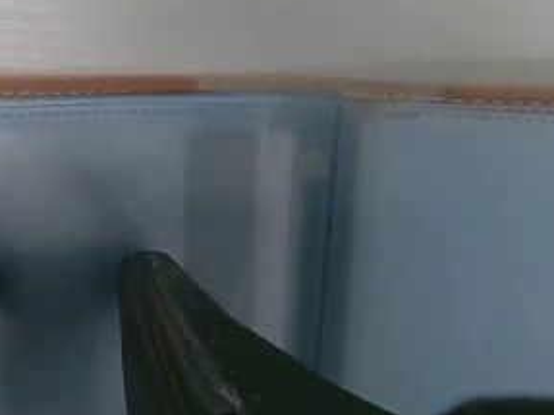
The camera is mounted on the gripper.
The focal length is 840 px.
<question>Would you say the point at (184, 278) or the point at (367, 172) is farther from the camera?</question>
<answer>point at (367, 172)</answer>
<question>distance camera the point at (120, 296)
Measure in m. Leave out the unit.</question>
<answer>0.137</answer>
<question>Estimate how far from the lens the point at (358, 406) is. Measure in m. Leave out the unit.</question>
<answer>0.083</answer>
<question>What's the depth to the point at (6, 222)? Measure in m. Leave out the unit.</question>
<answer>0.142</answer>
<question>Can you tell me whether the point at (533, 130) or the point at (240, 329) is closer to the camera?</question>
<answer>point at (240, 329)</answer>
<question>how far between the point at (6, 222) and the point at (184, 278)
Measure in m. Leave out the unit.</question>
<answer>0.040</answer>
